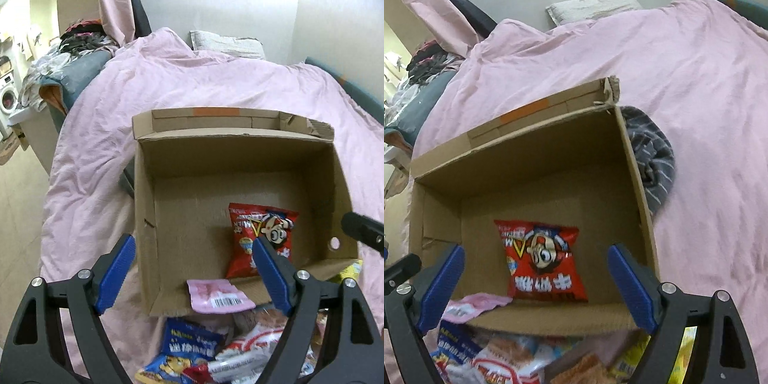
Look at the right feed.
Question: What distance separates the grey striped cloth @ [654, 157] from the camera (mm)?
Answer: 265 millimeters

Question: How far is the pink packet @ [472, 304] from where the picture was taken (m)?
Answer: 0.203 meters

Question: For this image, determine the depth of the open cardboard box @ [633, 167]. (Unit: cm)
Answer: 15.7 centimeters

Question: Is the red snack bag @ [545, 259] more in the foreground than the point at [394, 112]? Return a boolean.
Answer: True

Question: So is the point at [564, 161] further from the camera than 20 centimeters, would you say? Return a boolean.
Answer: True

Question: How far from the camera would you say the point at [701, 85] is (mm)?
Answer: 344 millimeters

